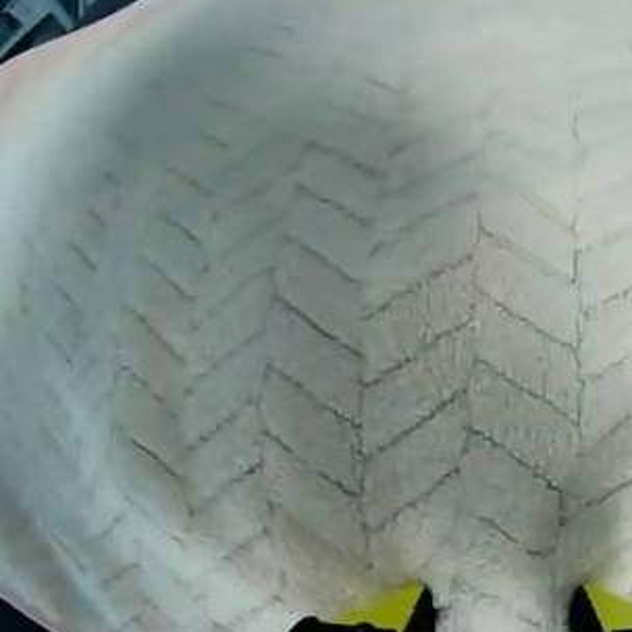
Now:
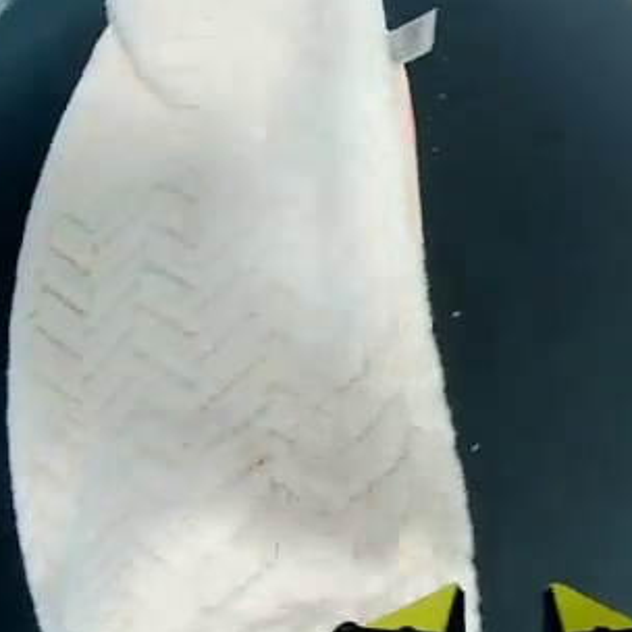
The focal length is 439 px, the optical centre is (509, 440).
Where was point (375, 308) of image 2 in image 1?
out of view
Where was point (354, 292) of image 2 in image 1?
out of view
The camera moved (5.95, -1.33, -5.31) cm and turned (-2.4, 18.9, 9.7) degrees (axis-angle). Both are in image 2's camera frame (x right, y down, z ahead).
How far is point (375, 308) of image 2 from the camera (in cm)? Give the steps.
In image 1: out of view, so can't triangulate
Depth by eye ≈ 17.1 cm
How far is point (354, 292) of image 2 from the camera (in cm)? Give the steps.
In image 1: out of view, so can't triangulate
Depth by eye ≈ 16.8 cm
